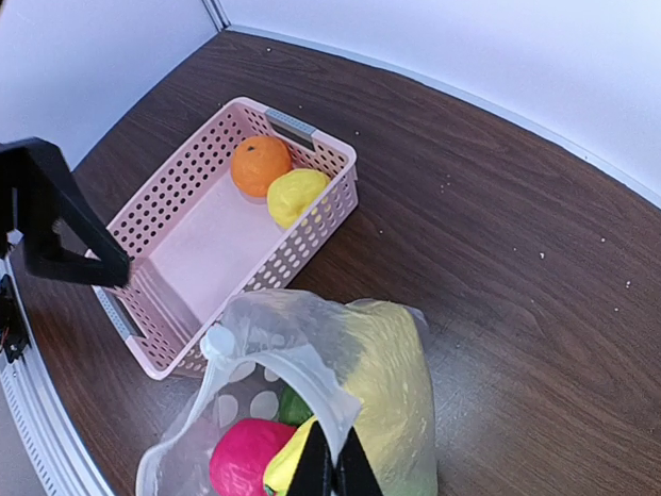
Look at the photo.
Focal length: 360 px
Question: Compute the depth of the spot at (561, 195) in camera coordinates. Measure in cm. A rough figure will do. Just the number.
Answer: 37

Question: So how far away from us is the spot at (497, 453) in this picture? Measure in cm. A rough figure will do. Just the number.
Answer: 27

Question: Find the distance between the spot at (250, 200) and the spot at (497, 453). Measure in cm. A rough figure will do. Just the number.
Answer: 40

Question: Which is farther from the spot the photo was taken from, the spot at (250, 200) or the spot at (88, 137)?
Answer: spot at (88, 137)

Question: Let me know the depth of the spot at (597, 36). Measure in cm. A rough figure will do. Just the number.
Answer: 27

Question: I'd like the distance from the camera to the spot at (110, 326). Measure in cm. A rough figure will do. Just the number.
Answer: 42

